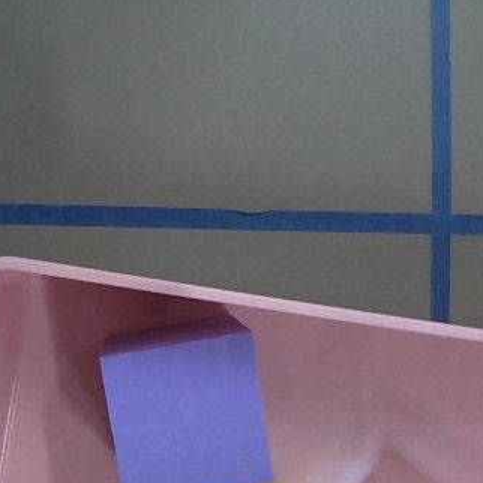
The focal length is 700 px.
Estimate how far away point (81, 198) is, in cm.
33.5
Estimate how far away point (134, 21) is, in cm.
33.6
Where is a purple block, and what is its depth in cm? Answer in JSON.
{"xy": [182, 384], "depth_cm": 27.8}
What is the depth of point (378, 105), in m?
0.346
